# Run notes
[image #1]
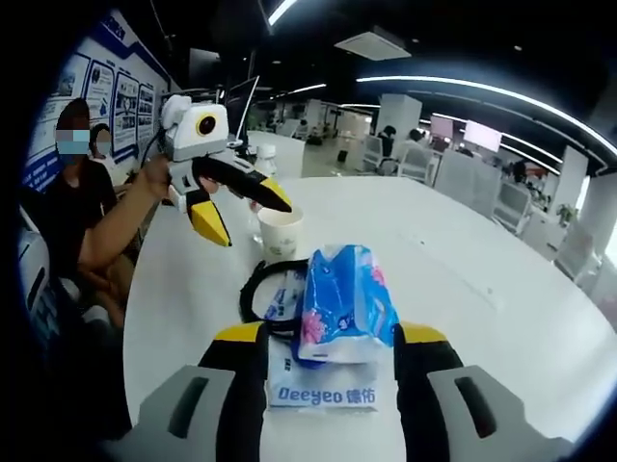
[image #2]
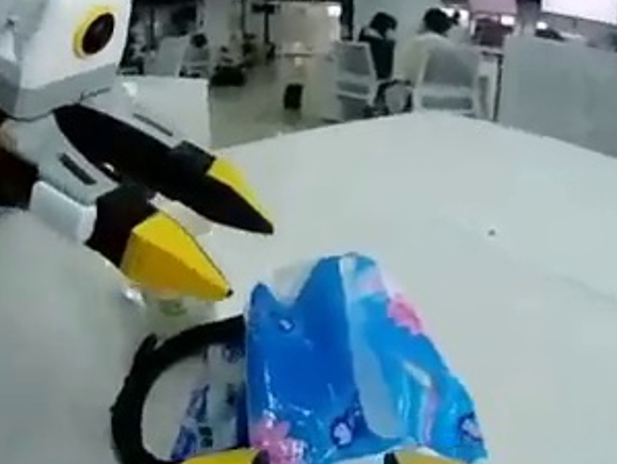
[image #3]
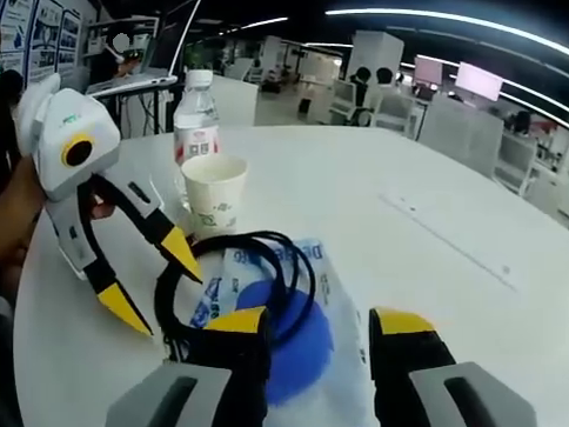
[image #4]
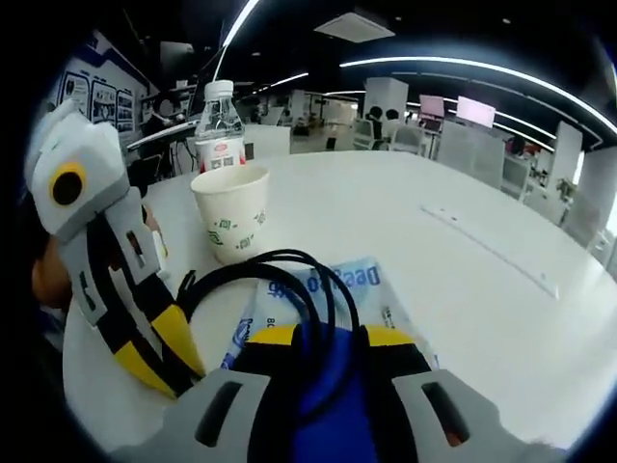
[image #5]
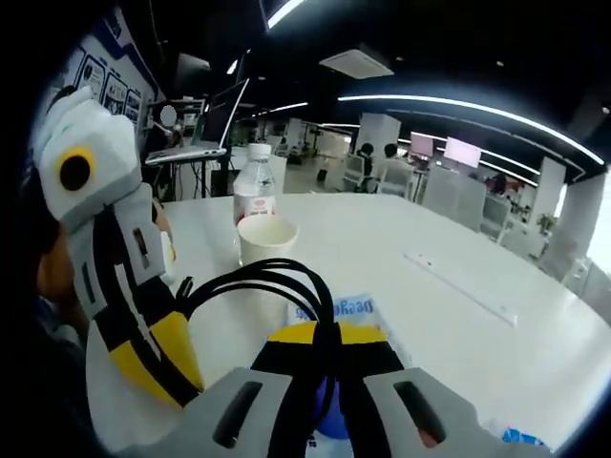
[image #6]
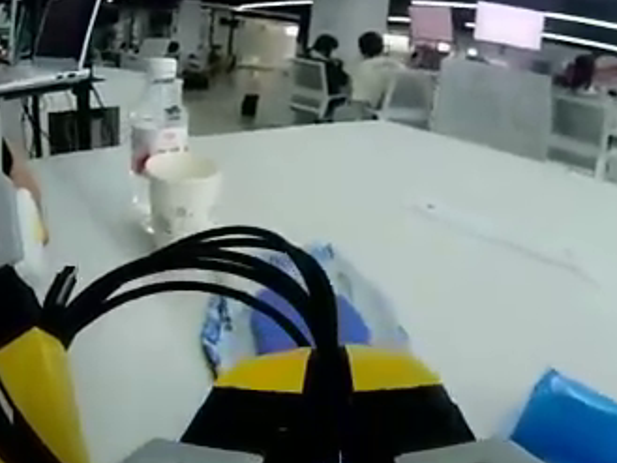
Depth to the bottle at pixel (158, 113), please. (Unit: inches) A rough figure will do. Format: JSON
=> {"answer_in": 14}
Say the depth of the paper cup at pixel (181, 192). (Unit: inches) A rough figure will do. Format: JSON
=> {"answer_in": 13}
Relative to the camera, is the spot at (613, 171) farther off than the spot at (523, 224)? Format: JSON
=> {"answer": true}
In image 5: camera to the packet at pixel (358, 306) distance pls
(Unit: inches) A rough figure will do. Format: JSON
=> {"answer_in": 9}
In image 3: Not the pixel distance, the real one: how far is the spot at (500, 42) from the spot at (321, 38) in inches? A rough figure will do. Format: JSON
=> {"answer_in": 147}
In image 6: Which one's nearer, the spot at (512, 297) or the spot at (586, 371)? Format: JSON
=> {"answer": "spot at (586, 371)"}
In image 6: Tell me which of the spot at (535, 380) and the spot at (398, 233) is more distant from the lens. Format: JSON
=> {"answer": "spot at (398, 233)"}
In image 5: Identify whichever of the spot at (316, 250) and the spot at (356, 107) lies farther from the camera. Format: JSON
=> {"answer": "spot at (356, 107)"}
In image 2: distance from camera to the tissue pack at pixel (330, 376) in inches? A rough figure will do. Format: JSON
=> {"answer_in": 7}
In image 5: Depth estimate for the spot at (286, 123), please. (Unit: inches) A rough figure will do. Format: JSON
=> {"answer_in": 196}
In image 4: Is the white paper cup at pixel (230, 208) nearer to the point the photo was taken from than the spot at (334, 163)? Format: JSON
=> {"answer": true}
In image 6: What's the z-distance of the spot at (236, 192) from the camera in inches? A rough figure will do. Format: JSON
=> {"answer_in": 21}
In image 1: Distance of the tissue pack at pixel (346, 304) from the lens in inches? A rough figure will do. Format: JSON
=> {"answer_in": 7}
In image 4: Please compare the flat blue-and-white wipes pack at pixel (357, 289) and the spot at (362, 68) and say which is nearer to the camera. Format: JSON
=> {"answer": "flat blue-and-white wipes pack at pixel (357, 289)"}
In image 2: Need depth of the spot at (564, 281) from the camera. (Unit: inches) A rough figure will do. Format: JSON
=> {"answer_in": 14}
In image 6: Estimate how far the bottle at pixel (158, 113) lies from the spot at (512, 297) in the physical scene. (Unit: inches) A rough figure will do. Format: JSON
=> {"answer_in": 15}
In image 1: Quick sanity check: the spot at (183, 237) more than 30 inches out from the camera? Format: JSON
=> {"answer": false}
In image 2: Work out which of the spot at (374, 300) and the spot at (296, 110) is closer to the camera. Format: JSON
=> {"answer": "spot at (374, 300)"}
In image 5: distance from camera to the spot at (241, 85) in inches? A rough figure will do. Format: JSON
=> {"answer_in": 19}
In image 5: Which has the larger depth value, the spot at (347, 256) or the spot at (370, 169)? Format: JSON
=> {"answer": "spot at (370, 169)"}
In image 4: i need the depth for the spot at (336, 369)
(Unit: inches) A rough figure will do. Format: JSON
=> {"answer_in": 4}
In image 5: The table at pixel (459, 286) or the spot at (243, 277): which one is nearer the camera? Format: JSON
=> {"answer": "spot at (243, 277)"}
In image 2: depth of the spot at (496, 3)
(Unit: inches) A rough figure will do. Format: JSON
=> {"answer_in": 116}
